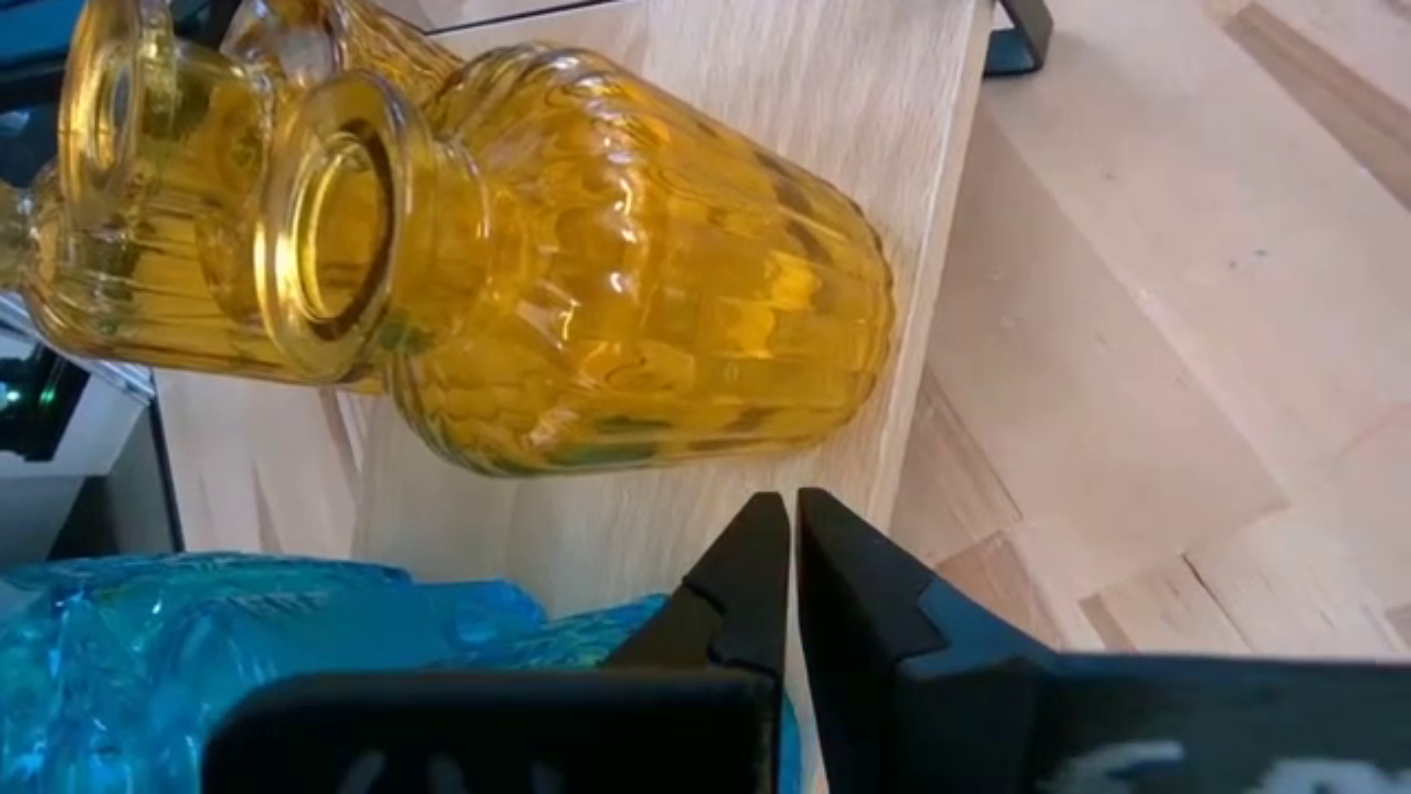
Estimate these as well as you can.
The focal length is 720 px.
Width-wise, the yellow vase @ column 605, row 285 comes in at 5.3cm.
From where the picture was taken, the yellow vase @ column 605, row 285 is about 8.1cm away.
